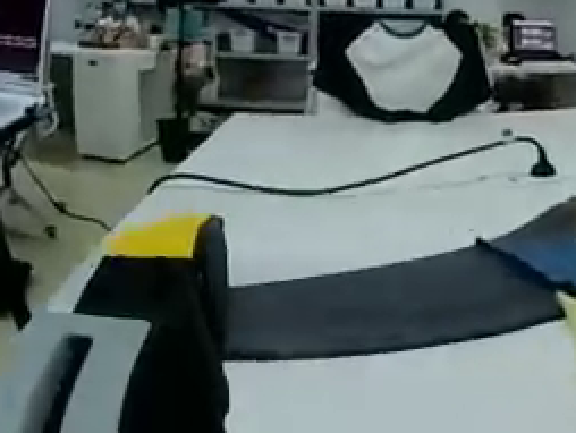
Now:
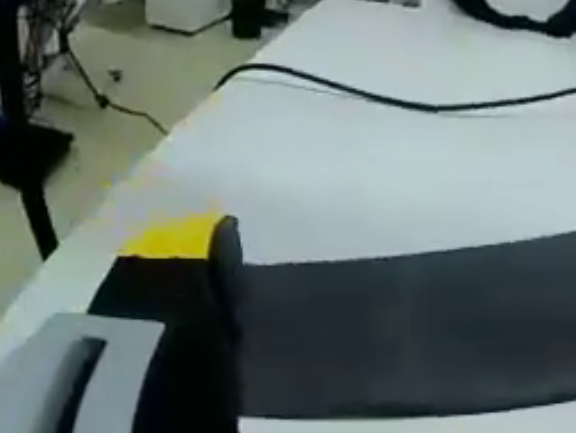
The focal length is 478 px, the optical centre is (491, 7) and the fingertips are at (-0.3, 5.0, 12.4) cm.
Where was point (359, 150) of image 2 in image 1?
[259, 230]
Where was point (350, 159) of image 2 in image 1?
[249, 230]
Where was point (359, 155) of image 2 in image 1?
[255, 227]
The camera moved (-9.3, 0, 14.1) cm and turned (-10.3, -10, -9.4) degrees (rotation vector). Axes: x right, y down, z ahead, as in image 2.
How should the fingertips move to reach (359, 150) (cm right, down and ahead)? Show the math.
Same point in image 1: (259, 230)
Lens distortion: too large to triangulate
Estimated depth ≈ 34.3 cm
Right of the camera ≈ -10.0 cm
Down from the camera ≈ 10.9 cm
Offset = (right, down, depth) - fingertips = (-10.0, 10.9, 34.3) - (-0.3, 5.0, 12.4) = (-9.7, 5.9, 21.9) cm
Between the fingers? no
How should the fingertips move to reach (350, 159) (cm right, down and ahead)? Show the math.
Same point in image 1: (249, 230)
Lens distortion: too large to triangulate
Estimated depth ≈ 32.3 cm
Right of the camera ≈ -10.2 cm
Down from the camera ≈ 11.0 cm
Offset = (right, down, depth) - fingertips = (-10.2, 11.0, 32.3) - (-0.3, 5.0, 12.4) = (-9.9, 6.0, 19.9) cm
Between the fingers? no
